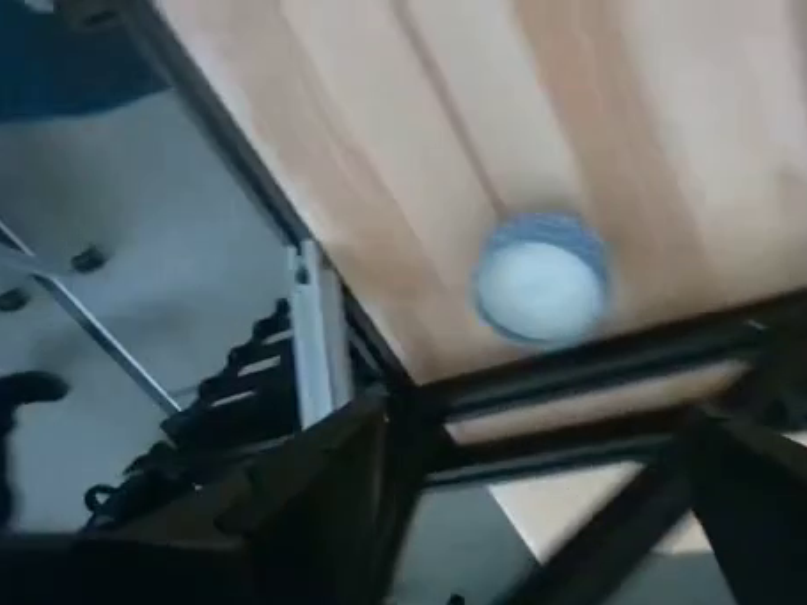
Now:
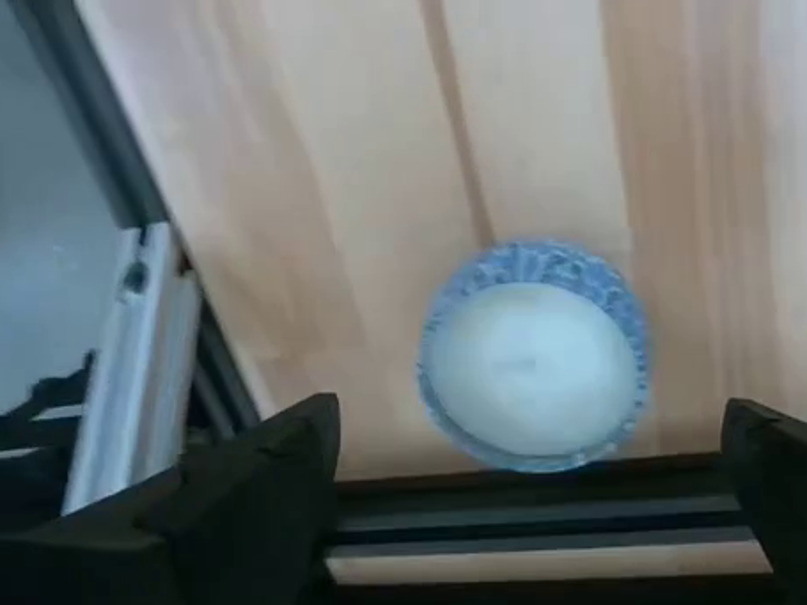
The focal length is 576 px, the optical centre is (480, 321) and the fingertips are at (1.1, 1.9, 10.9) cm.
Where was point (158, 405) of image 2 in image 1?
[333, 351]
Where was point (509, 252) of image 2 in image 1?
[513, 225]
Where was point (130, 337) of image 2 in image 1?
[308, 314]
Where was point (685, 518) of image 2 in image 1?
[662, 362]
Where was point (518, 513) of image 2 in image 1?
[556, 376]
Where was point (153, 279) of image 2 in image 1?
[312, 275]
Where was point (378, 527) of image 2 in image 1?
[473, 400]
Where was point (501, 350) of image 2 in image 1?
[519, 281]
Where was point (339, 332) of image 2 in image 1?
[428, 287]
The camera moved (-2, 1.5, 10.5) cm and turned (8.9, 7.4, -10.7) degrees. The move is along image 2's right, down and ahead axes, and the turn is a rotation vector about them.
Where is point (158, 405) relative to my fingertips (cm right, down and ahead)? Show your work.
Same point in image 1: (333, 351)
Lens distortion: small
With the camera's turn undone = (333, 351) rotated by (-8.9, -7.4, 10.7) degrees = (236, 408)
Disparity in x = 236 - 158 = 78 px
Pixels from centre = 236 - 480 = -244 px
Depth = (focal length × move right - pixels from centre × move ahead) / disparity = (576 × (-2) - (-244) × 10.5) / 78 = (-1152 - (-2562)) / 78 = 1410 / 78 = 18.1 cm
Right of the camera = (x - centre x) × depth / focal length = (158 - 480) × 18.1 / 576 = -10.1 cm
Down from the camera = (y - centre y) × depth / focal length = (405 - 321) × 18.1 / 576 = 2.6 cm
From the fingertips = (right, down, depth) - fingertips = (-10.1, 2.6, 18.1) - (1.1, 1.9, 10.9) = (-11.2, 0.7, 7.2) cm
Is that point where the fingertips would close? no
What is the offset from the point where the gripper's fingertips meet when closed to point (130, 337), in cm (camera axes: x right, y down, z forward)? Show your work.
Same point in image 1: (308, 314)
Lens distortion: small
With the camera's turn undone = (308, 314) rotated by (-8.9, -7.4, 10.7) degrees = (218, 364)
Disparity in x = 218 - 130 = 88 px
Pixels from centre = 218 - 480 = -262 px
Depth = (focal length × move right - pixels from centre × move ahead) / disparity = (576 × (-2) - (-262) × 10.5) / 88 = (-1152 - (-2751)) / 88 = 1599 / 88 = 18.2 cm
Right of the camera = (x - centre x) × depth / focal length = (130 - 480) × 18.2 / 576 = -11.1 cm
Down from the camera = (y - centre y) × depth / focal length = (337 - 321) × 18.2 / 576 = 0.5 cm
From the fingertips = (right, down, depth) - fingertips = (-11.1, 0.5, 18.2) - (1.1, 1.9, 10.9) = (-12.2, -1.4, 7.3) cm
Is that point where the fingertips would close? no
